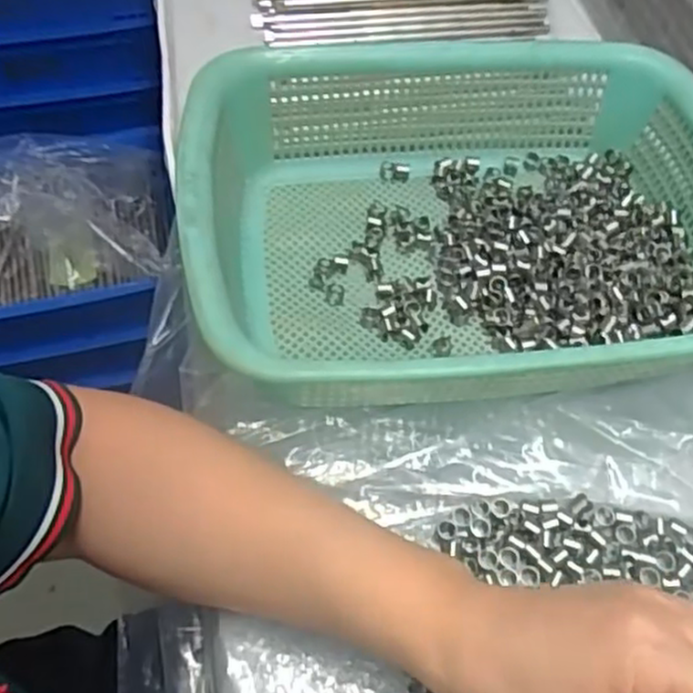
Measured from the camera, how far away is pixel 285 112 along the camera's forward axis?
17.50 inches

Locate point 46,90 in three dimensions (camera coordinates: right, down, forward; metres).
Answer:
(-0.448, -0.381, 1.150)

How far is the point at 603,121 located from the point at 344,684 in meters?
0.368

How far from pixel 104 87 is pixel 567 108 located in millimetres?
893

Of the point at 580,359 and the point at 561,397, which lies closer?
the point at 580,359

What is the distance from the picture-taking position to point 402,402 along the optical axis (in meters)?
0.378

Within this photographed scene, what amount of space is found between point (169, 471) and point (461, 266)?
0.206 m

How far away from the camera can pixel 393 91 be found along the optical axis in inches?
17.79

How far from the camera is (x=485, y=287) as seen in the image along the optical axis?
412 millimetres

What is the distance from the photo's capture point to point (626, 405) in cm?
38.5

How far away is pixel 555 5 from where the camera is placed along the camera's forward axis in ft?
1.943

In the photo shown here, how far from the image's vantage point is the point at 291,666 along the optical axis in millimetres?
317

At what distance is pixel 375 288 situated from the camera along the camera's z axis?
0.426 meters

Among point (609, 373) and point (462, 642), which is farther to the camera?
point (609, 373)

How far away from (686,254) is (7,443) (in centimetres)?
35.9

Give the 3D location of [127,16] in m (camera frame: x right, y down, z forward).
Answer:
(-0.306, -0.462, 1.076)

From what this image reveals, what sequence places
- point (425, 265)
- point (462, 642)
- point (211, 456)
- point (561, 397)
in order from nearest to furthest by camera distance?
point (462, 642) < point (211, 456) < point (561, 397) < point (425, 265)

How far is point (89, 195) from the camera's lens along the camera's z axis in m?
1.026

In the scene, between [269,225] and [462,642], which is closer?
[462,642]

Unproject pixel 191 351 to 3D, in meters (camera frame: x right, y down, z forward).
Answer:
(-0.083, 0.003, 0.400)

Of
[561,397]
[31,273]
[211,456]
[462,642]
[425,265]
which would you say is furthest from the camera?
[31,273]

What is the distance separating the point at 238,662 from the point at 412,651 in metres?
0.098

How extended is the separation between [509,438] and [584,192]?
0.171m
